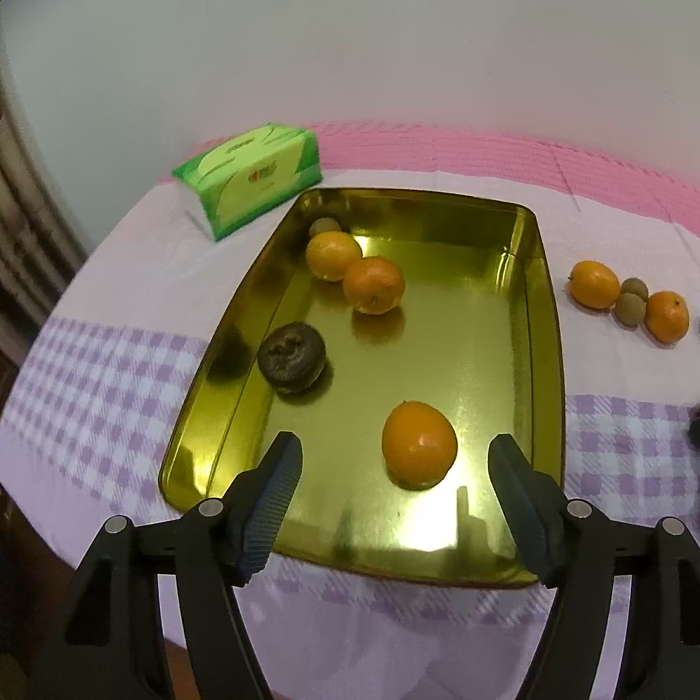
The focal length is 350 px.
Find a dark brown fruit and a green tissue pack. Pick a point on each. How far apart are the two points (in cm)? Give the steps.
Dark brown fruit: pixel (292, 353), depth ≈ 19.0 cm
Green tissue pack: pixel (254, 171), depth ≈ 27.3 cm
Difference in the image plane ≈ 17.9 cm
Depth difference = 27.3 - 19.0 = 8.3 cm
Straight-line distance = √(difference in the image plane² + depth difference²) = √(17.9² + 8.3²) = 19.7 cm
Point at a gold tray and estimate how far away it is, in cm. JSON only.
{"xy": [472, 345], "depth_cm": 21.8}
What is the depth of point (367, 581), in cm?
14.3
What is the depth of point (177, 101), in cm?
40.3
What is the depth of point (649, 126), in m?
0.325
